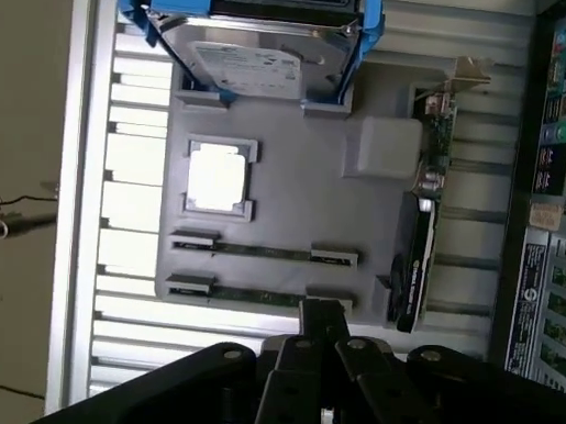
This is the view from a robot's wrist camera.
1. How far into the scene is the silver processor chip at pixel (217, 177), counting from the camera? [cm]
I'd estimate 33.4 cm.
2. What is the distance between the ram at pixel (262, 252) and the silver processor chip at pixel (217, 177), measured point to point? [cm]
Straight line: 7.0 cm.
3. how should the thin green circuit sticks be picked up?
gently, by the edges
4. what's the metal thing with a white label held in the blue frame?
it's a hard drive.
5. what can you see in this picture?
a hard drive in a blue frame, a shiny square chip, thin circuit sticks, a graphics-card-like board and a black gripper on a grey fixture.
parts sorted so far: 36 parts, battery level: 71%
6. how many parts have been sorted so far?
36 parts
